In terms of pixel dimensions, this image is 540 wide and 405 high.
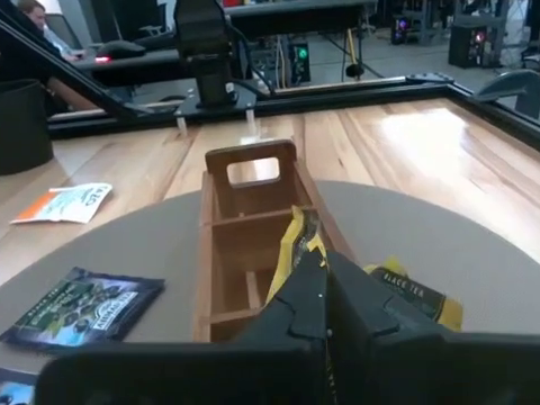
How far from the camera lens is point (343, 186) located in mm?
343

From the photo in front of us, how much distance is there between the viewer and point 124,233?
1.041 feet

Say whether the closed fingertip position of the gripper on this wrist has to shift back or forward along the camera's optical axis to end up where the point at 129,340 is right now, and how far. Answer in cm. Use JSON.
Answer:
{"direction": "forward", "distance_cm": 10.4}

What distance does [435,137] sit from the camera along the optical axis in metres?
0.422

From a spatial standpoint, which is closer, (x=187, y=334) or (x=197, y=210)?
(x=187, y=334)

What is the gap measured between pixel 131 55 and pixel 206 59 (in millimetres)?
477

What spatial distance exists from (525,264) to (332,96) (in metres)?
0.413

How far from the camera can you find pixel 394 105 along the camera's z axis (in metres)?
0.552

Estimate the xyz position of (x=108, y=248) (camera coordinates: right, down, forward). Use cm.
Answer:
(-12.9, 3.7, 29.9)

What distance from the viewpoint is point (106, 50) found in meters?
0.926

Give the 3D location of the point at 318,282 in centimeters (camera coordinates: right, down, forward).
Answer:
(1.1, 1.8, 8.2)

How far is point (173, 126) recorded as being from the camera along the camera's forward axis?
1.915 feet

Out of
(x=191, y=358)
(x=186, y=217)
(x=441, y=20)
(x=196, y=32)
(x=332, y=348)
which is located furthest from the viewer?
(x=441, y=20)

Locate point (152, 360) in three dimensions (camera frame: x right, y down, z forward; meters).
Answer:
(-0.011, 0.015, 0.035)

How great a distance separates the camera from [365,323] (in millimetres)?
65

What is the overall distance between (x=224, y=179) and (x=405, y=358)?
0.244 meters

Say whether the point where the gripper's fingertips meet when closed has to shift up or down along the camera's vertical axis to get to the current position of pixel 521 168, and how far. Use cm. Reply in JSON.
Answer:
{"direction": "up", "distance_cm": 5.2}

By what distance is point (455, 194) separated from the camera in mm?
309

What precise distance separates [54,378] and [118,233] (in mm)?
300

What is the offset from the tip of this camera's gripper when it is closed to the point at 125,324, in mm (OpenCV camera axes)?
(-101, 53, 110)

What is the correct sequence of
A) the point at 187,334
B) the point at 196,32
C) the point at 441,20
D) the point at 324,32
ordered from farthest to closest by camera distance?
the point at 441,20
the point at 324,32
the point at 196,32
the point at 187,334

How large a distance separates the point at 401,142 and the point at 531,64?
4323mm

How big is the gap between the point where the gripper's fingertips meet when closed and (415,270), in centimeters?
14.9

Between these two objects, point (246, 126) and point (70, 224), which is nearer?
point (70, 224)

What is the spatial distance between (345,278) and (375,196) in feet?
0.815

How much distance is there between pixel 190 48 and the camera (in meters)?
0.527

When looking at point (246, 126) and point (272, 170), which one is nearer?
point (272, 170)
